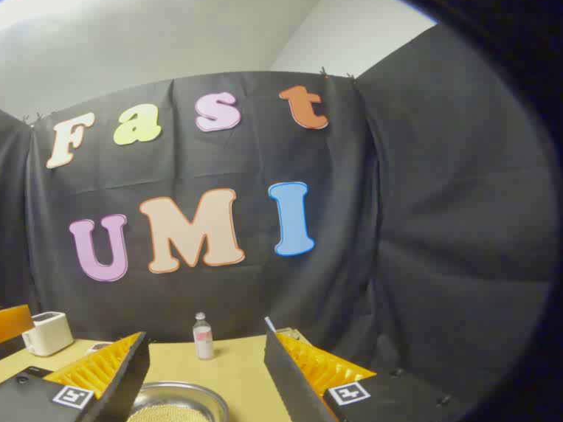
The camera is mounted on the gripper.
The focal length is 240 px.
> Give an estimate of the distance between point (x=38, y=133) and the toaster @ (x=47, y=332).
Around 119.2 cm.
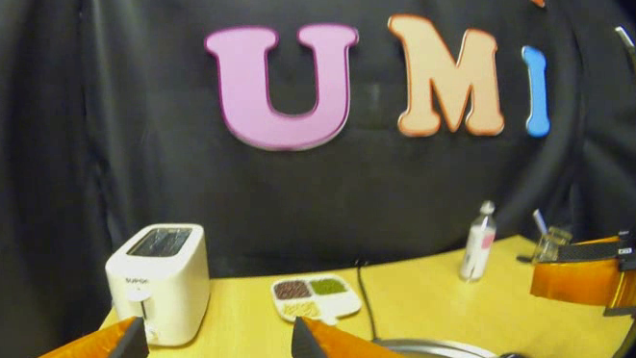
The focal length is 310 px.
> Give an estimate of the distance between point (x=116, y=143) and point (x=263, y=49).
Around 40.0 cm.
